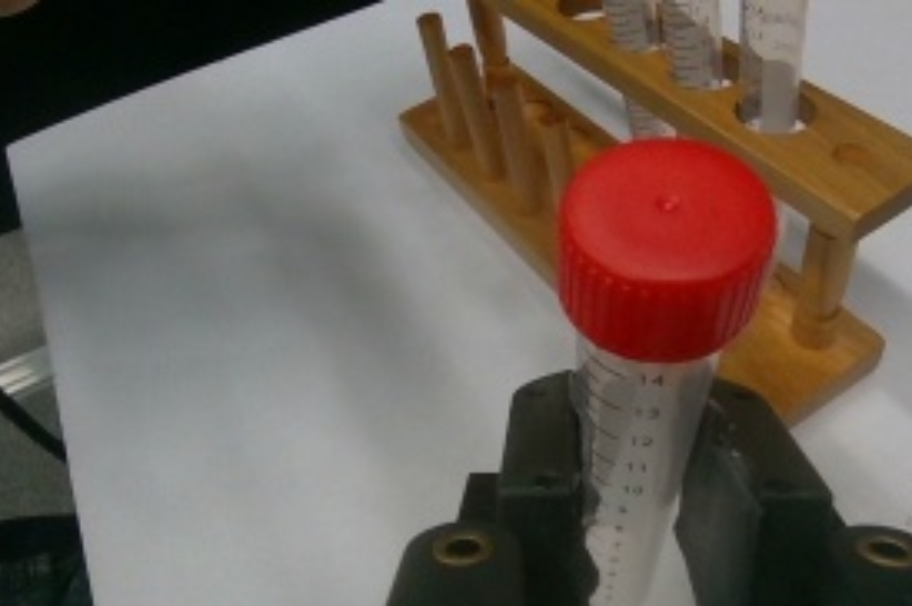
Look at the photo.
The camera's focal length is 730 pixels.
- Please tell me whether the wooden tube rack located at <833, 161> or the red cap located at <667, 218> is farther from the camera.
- the wooden tube rack
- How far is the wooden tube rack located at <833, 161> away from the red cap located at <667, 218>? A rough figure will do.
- 16 cm
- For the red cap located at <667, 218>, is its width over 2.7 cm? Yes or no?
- no
